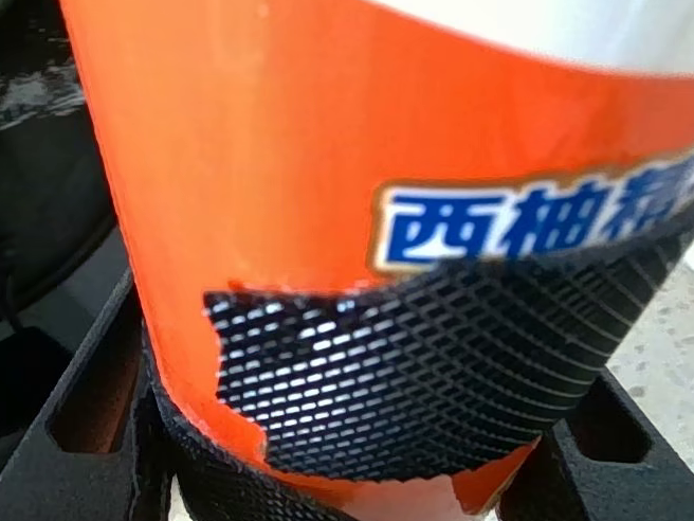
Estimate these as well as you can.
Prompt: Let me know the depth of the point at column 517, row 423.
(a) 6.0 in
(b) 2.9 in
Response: b

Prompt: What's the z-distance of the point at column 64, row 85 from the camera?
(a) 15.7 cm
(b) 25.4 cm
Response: b

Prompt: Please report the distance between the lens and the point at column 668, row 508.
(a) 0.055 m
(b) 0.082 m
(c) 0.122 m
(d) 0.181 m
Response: b

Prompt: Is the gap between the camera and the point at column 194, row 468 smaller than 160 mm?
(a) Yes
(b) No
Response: a

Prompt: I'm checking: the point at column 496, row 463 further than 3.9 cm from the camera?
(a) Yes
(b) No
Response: a

